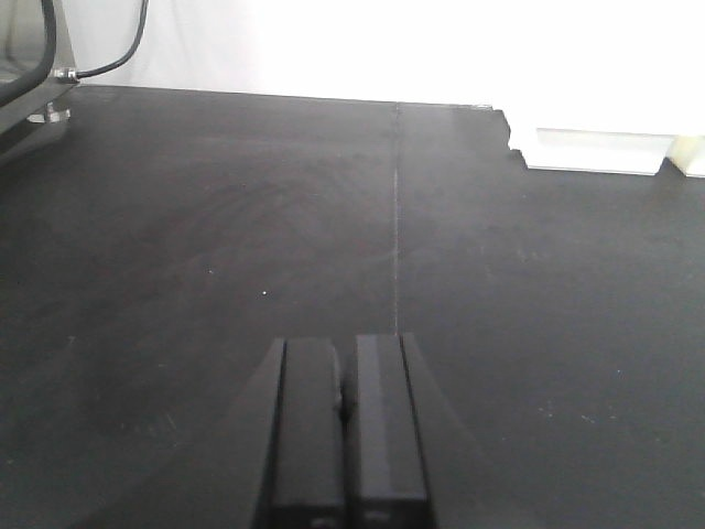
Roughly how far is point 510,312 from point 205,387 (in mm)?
205

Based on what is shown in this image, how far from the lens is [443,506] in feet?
0.218

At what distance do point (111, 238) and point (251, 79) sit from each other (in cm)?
39.7

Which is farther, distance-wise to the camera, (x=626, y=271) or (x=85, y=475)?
(x=626, y=271)

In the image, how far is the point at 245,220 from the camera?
464mm

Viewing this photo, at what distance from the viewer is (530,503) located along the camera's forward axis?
263 millimetres

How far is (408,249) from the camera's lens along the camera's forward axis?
1.422ft

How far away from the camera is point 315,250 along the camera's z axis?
1.405ft

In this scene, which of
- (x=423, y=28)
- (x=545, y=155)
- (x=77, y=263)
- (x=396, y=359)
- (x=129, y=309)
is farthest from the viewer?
(x=423, y=28)

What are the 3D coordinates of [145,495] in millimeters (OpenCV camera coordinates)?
(-24, 31, 66)

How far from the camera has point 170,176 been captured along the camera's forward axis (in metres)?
0.532

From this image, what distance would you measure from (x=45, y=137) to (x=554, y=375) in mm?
565

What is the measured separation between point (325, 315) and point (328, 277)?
0.142ft

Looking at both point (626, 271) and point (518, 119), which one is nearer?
point (626, 271)

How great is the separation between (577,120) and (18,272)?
49.3cm

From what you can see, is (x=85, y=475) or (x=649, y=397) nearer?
(x=85, y=475)

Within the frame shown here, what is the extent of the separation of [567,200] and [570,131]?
2.86 inches

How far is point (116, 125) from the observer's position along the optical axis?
0.642m

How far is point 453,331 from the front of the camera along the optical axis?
35.4cm

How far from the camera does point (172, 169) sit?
0.546m

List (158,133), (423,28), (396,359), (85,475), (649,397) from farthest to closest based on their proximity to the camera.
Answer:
(423,28) > (158,133) > (649,397) > (85,475) > (396,359)

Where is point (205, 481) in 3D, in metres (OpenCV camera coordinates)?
(-0.017, 0.030, 0.068)

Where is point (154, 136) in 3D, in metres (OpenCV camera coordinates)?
(-0.210, -0.117, 0.616)
